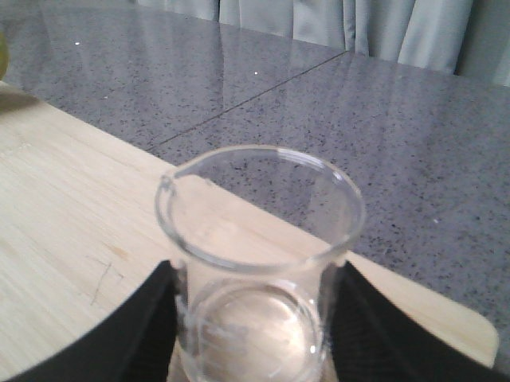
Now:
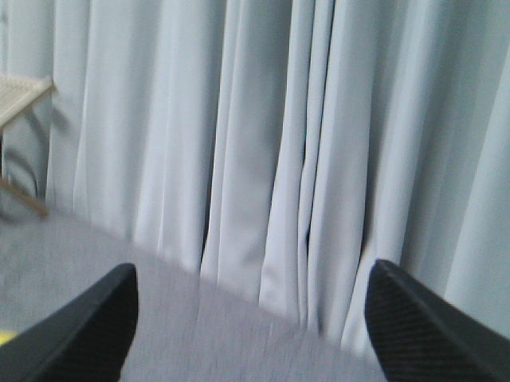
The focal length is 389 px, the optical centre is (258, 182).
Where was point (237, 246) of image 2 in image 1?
out of view
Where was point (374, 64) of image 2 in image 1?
out of view
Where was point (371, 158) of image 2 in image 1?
out of view
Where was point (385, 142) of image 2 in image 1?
out of view
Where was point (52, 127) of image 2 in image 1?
out of view
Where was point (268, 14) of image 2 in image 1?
out of view
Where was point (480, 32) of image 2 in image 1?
out of view
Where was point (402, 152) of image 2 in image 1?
out of view
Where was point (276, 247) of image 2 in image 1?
out of view
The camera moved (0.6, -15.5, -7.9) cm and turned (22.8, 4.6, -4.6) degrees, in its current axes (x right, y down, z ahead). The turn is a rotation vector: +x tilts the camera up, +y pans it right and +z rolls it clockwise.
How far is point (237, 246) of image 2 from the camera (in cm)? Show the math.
Same point in image 1: out of view, so can't triangulate
Estimated depth ~ 62.6 cm
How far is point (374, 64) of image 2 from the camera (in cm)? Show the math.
Same point in image 1: out of view, so can't triangulate
Estimated depth ~ 50.3 cm
